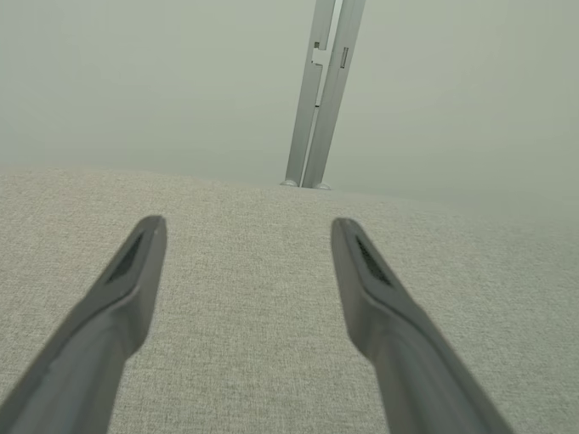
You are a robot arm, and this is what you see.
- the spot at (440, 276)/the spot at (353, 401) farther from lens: The spot at (440, 276).
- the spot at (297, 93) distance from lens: 761mm.
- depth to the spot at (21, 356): 226mm.
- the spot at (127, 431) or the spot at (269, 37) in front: The spot at (127, 431).
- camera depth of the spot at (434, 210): 511mm.
